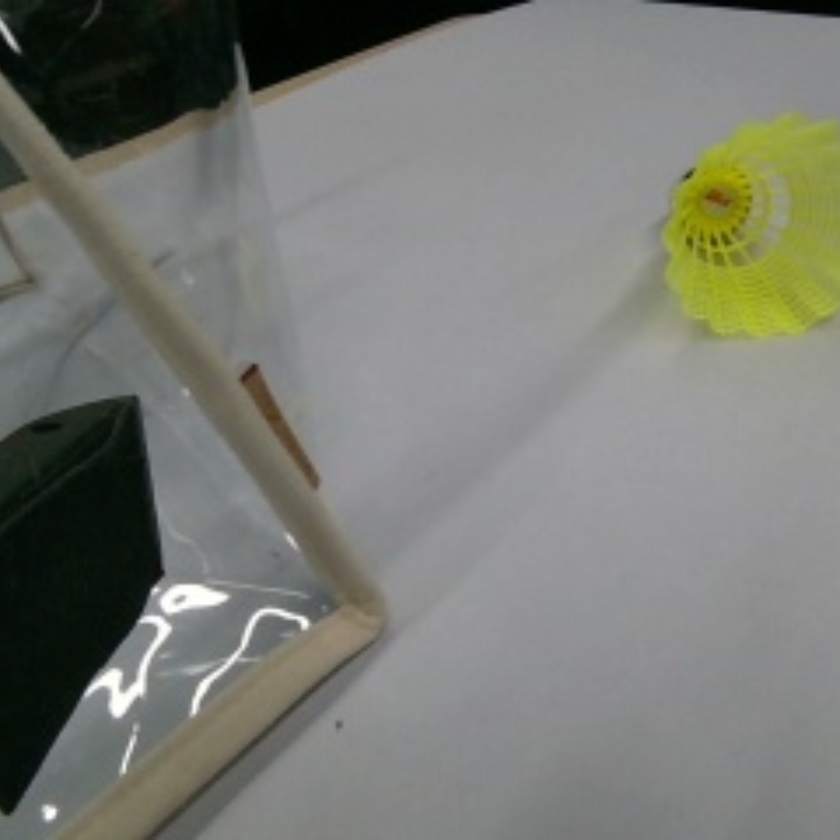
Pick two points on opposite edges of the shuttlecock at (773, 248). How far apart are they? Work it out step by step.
Real span: about 6.4 cm
Edges: (773, 117), (773, 334)
Apparent span = 334 - 117 = 217 px
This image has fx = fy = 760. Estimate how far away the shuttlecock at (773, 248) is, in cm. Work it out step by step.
Distance from the camera = focal length * real span / apparent span = 760 * 6.4 / 217 = 22.4 cm
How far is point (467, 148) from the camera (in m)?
0.37
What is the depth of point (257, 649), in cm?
16.3
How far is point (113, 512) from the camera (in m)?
0.08
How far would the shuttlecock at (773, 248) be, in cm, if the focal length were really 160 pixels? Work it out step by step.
Distance from the camera = focal length * real span / apparent span = 160 * 6.4 / 217 = 4.7 cm
